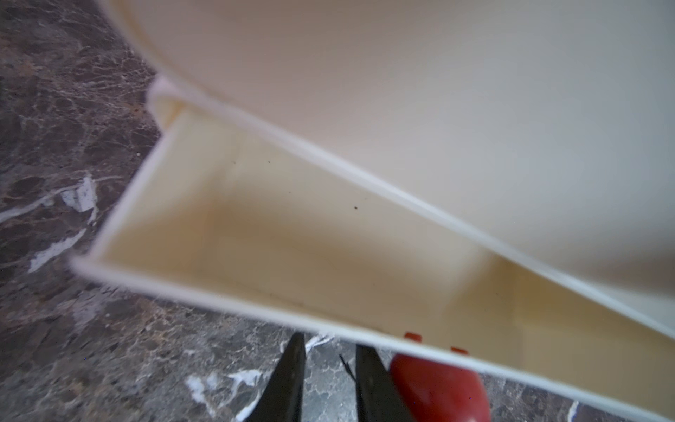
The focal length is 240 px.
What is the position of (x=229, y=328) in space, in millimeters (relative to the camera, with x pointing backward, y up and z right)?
(-157, -74, -67)

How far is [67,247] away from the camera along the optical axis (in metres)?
0.139

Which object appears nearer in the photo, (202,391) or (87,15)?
(202,391)

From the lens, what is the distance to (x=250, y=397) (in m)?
0.153

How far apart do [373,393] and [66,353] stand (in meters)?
0.171

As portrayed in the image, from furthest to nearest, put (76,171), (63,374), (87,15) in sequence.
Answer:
(87,15)
(76,171)
(63,374)

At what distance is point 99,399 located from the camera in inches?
5.10

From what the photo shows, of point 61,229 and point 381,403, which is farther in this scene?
point 61,229

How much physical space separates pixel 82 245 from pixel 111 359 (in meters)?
0.065

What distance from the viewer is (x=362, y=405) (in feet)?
0.246

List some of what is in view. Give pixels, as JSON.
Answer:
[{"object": "red knob", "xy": [438, 387]}]

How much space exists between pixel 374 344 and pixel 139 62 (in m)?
0.234

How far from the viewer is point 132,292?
144 millimetres

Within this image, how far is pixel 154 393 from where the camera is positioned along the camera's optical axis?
0.452ft

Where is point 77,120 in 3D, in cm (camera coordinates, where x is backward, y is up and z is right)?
(-15.4, 5.5, -16.4)

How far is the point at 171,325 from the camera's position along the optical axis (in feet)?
0.483

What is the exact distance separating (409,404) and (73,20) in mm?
292

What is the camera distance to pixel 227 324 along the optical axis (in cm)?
15.7
